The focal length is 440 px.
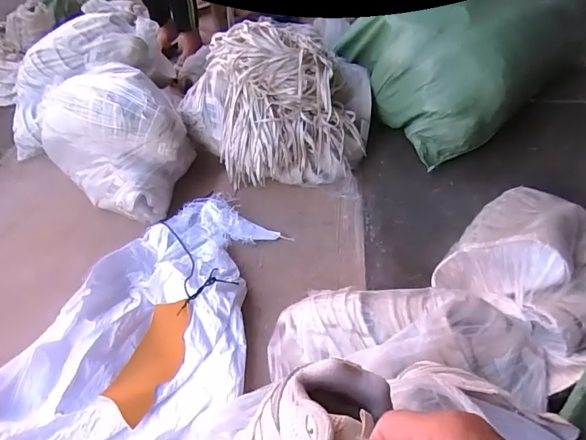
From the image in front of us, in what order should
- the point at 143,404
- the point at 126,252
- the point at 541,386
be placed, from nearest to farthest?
the point at 541,386
the point at 143,404
the point at 126,252

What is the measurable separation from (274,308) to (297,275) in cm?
10.6

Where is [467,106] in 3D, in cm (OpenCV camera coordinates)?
(44.3, -28.9, 110.7)

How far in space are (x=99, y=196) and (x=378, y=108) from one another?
84.1 cm

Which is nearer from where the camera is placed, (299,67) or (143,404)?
(143,404)

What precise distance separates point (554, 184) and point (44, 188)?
57.34 inches

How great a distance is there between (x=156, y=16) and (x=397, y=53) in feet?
3.539

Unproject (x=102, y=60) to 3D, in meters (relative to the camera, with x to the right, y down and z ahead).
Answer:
(-0.611, -0.510, 1.395)

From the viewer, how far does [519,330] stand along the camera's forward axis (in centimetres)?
67.4

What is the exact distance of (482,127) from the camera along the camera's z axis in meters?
1.146

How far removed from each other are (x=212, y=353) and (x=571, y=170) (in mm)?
1098

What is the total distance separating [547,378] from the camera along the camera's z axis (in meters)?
0.644

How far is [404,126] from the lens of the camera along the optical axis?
1.286 metres

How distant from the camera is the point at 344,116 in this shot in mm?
1224

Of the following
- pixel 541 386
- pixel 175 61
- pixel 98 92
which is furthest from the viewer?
pixel 175 61

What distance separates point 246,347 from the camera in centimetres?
84.3

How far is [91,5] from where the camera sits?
2.224 metres

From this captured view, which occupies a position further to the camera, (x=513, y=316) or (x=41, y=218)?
(x=41, y=218)

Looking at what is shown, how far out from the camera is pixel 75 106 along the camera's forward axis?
1.177 m

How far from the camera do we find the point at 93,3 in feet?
7.338

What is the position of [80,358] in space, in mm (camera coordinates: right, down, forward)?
(-412, 268, 847)

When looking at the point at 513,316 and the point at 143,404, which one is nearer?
the point at 513,316

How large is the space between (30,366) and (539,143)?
1439mm
